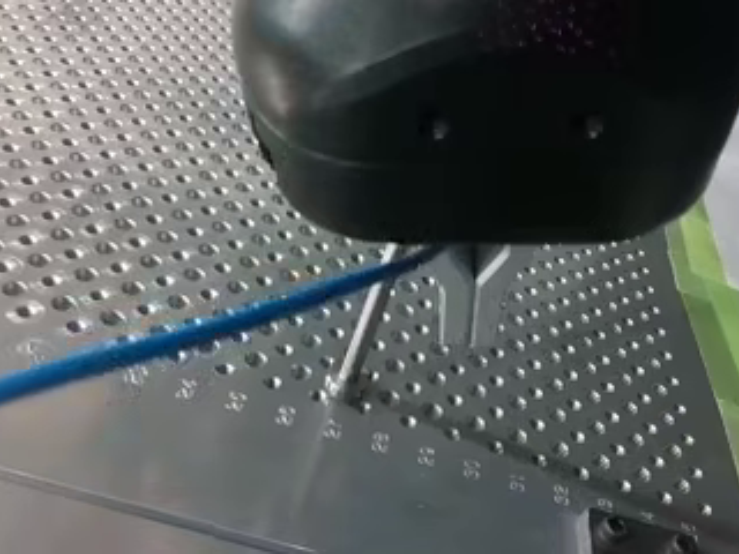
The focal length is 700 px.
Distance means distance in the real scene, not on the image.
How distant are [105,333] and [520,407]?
0.18m

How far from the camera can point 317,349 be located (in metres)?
0.32

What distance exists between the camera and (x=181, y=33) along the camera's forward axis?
0.52 m

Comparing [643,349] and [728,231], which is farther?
[728,231]

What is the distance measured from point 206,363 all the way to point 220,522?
0.07 metres

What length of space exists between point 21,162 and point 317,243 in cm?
14.8

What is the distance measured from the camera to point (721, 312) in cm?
43.2

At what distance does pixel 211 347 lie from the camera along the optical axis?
0.986 feet

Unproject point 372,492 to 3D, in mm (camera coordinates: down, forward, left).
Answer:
(82, 265, -1)

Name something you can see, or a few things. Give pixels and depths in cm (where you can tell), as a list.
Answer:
- thin upright post (366, 331): 27.9 cm
- cable (153, 340)

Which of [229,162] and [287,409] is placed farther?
[229,162]

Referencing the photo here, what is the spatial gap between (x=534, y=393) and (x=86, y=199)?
9.23 inches

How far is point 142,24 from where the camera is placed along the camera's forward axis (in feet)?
1.67

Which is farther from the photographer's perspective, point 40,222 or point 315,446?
point 40,222

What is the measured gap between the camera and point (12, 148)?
0.37 metres

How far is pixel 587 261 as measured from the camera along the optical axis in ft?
1.42

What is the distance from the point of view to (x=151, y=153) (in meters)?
0.39

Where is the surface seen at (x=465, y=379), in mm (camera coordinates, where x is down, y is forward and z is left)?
(48, 325, -45)
